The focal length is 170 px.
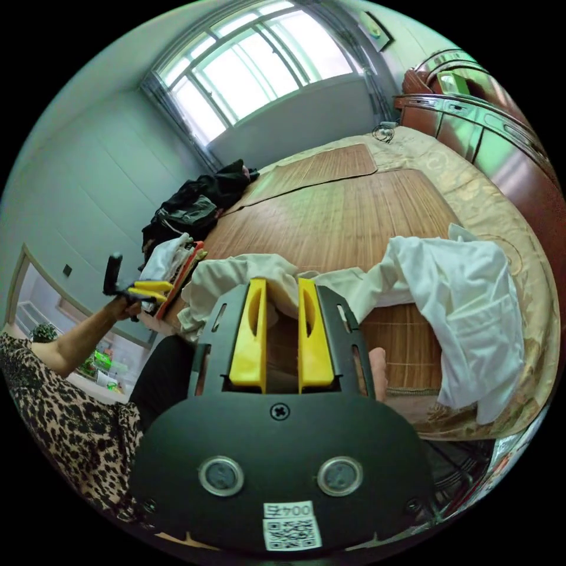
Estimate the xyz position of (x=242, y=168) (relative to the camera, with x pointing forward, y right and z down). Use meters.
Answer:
(1.117, -0.338, -0.953)

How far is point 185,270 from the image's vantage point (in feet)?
2.242

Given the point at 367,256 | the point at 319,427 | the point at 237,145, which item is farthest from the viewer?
the point at 237,145

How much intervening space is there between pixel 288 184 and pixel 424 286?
0.851 meters

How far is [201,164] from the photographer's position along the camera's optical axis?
6.622ft

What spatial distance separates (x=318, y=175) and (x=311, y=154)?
0.576 meters

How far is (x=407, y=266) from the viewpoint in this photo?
0.208 metres

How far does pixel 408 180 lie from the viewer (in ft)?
1.352

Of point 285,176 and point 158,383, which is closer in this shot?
point 158,383

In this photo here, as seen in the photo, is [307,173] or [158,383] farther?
[307,173]

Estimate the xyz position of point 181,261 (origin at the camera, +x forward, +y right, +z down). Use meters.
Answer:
(0.649, -0.457, -0.112)

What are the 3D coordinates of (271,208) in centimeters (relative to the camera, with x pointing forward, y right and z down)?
(70.4, -5.8, -35.7)

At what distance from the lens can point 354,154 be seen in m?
0.728

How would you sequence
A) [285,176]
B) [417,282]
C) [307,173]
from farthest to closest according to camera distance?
[285,176] → [307,173] → [417,282]

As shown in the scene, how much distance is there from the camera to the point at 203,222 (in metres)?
0.896

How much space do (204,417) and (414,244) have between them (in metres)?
0.310

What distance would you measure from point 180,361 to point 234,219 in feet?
2.413

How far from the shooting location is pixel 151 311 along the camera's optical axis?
556 millimetres

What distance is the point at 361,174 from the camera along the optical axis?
0.553 metres

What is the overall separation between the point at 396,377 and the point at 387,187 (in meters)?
0.565

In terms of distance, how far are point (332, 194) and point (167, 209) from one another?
1.142 metres

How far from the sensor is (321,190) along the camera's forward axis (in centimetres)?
60.2

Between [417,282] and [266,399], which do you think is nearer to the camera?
[266,399]
